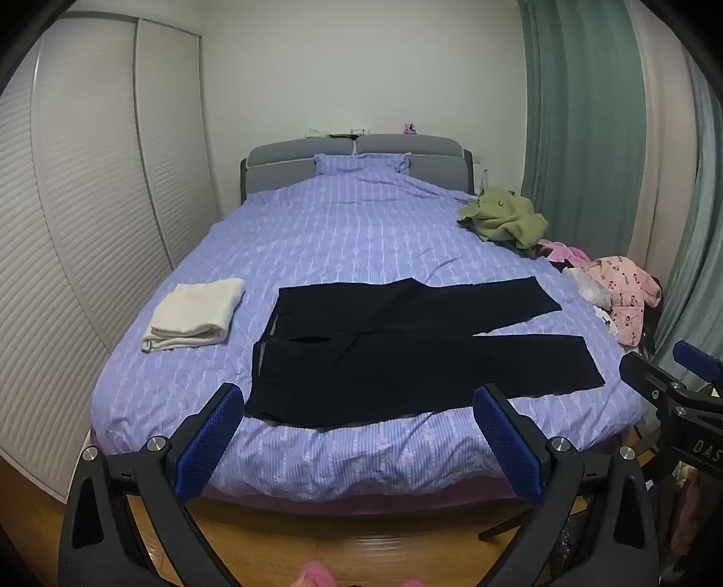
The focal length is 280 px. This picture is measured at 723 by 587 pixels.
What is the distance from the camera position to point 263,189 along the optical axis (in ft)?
6.459

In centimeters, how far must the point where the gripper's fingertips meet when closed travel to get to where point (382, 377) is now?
47.7

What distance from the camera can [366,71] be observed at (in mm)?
1718

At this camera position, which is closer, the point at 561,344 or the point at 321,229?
the point at 561,344

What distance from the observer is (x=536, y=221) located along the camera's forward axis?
3.284 ft

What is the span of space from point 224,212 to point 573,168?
304.6cm

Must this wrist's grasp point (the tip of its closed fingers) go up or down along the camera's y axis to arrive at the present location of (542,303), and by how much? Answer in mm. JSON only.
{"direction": "up", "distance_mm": 46}

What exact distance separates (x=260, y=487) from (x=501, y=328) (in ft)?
2.388

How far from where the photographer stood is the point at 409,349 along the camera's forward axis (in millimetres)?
633

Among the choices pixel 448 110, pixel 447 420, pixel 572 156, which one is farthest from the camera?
pixel 448 110

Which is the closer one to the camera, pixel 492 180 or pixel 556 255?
pixel 556 255

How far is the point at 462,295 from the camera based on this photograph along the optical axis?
821 millimetres

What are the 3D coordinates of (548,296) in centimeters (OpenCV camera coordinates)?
(66.2, -3.7, 80.7)

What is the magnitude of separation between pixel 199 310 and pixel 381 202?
1.215m

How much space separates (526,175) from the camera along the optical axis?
2.003 meters

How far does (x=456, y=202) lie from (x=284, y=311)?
1.386m

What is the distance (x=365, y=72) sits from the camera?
1.721m

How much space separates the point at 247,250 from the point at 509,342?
1.047 metres

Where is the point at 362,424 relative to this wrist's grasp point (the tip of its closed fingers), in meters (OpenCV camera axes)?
(0.010, 0.200, 0.392)

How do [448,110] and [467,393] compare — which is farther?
[448,110]

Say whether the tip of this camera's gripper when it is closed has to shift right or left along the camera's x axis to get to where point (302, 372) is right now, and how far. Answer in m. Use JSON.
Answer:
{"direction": "left", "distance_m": 0.123}

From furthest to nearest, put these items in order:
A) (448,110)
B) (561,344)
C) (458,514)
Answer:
(448,110) > (458,514) > (561,344)

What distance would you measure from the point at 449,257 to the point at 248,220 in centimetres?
112.7

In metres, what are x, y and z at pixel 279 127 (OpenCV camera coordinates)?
(-0.683, -1.560, 1.984)

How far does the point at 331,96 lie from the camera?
72.85 inches

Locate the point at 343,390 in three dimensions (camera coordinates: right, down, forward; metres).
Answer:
(-0.031, 0.177, 0.570)

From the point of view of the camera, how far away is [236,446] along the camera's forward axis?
489 millimetres
